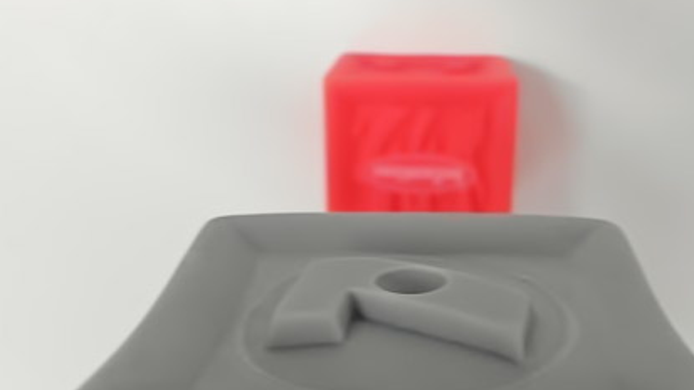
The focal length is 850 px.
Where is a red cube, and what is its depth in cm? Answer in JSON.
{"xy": [420, 126], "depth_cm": 24.1}
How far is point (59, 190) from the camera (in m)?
0.299
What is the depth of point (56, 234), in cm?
30.3
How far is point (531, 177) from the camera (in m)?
0.296
